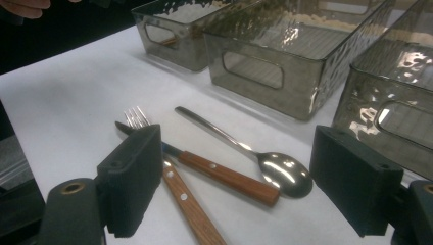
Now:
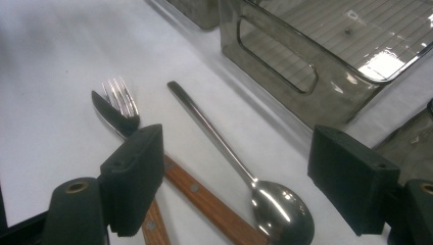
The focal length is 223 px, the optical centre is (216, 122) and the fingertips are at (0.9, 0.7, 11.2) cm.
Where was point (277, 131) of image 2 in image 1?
[266, 123]
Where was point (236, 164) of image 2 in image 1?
[240, 149]
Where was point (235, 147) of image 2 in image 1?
[237, 138]
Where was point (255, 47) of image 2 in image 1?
[237, 69]
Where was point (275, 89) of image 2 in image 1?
[257, 96]
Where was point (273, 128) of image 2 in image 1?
[263, 122]
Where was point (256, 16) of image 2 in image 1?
[234, 45]
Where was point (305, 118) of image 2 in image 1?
[286, 110]
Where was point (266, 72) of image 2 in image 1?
[248, 86]
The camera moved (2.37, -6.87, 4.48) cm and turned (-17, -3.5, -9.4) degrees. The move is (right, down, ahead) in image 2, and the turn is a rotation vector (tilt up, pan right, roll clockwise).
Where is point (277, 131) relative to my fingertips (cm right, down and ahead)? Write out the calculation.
Same point in image 1: (266, 123)
Lens distortion: small
With the camera's turn undone = (266, 123) rotated by (17, 3.5, 9.4) degrees = (288, 65)
Parallax in y = 65 - 131 = -66 px
Pixels from centre = 65 - 122 = -57 px
Depth = (focal length · move down - pixels from centre · move ahead) / parallax = (223 · (-6.87) - (-57) · 4.48) / (-66) = (-1532.01 - (-255.36)) / (-66) = -1276.65 / (-66) = 19.3 cm
Right of the camera = (x - centre x) · depth / focal length = (277 - 216) · 19.3 / 223 = 5.3 cm
Down from the camera = (y - centre y) · depth / focal length = (131 - 122) · 19.3 / 223 = 0.8 cm
From the fingertips = (right, down, depth) - fingertips = (5.3, 0.8, 19.3) - (0.9, 0.7, 11.2) = (4.4, 0.1, 8.1) cm
Would the fingertips close on that exact spot? no
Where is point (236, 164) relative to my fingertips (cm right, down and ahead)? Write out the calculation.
Same point in image 1: (240, 149)
Lens distortion: small
With the camera's turn undone = (240, 149) rotated by (17, 3.5, 9.4) degrees = (255, 87)
Parallax in y = 87 - 164 = -77 px
Pixels from centre = 87 - 122 = -35 px
Depth = (focal length · move down - pixels from centre · move ahead) / parallax = (223 · (-6.87) - (-35) · 4.48) / (-77) = (-1532.01 - (-156.8)) / (-77) = -1375.21 / (-77) = 17.9 cm
Right of the camera = (x - centre x) · depth / focal length = (236 - 216) · 17.9 / 223 = 1.6 cm
Down from the camera = (y - centre y) · depth / focal length = (164 - 122) · 17.9 / 223 = 3.4 cm
From the fingertips = (right, down, depth) - fingertips = (1.6, 3.4, 17.9) - (0.9, 0.7, 11.2) = (0.7, 2.7, 6.7) cm
Would the fingertips close on that exact spot? no
